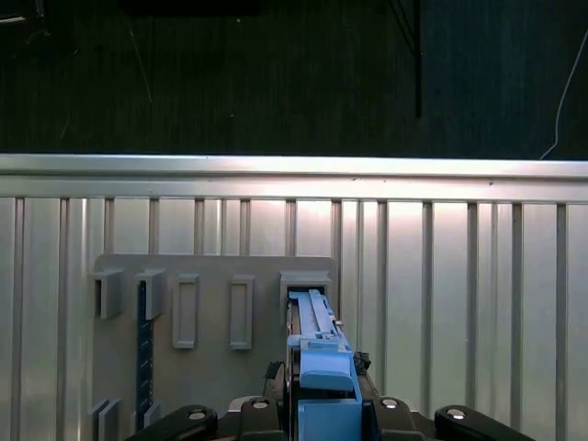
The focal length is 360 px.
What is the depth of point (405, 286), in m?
0.316
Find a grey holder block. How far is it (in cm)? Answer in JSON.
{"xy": [242, 284], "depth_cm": 29.9}
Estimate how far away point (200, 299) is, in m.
0.303
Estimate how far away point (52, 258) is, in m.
0.313
